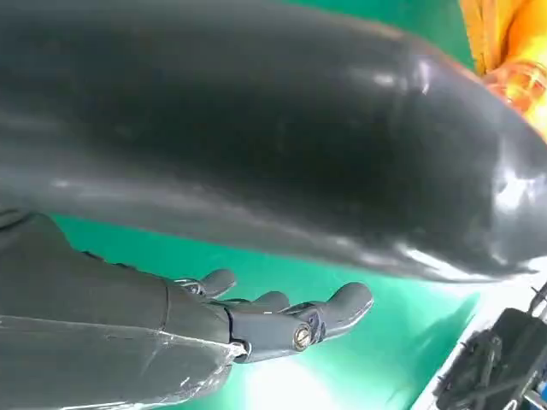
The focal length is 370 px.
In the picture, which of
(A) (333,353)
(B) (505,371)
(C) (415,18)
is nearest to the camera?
(C) (415,18)

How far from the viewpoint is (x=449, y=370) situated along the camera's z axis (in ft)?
2.48

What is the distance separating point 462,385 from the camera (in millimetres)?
718

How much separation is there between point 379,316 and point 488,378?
412mm

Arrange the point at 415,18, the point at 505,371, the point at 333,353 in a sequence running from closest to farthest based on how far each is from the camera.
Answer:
the point at 415,18, the point at 333,353, the point at 505,371

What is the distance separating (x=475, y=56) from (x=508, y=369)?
2.180 ft

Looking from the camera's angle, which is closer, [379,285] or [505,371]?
[379,285]

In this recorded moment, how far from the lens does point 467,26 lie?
35.7cm

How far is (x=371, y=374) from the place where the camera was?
532mm

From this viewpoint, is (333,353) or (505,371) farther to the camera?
(505,371)

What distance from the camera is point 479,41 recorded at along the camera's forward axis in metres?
0.37

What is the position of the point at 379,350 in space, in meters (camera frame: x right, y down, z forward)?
(0.149, 0.206, 0.515)

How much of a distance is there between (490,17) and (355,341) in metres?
0.39

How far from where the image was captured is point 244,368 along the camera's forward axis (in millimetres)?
344

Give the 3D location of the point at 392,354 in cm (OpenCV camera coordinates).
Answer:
(18.1, 22.7, 55.4)

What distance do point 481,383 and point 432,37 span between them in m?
0.67

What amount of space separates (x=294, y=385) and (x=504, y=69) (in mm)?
400

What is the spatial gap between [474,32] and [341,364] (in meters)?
0.40

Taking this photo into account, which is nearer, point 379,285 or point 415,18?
point 415,18

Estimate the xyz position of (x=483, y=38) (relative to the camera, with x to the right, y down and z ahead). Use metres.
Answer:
(0.216, -0.171, 0.373)

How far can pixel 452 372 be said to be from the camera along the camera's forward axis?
0.75 meters

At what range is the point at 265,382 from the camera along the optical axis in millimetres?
374

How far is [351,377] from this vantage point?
495mm
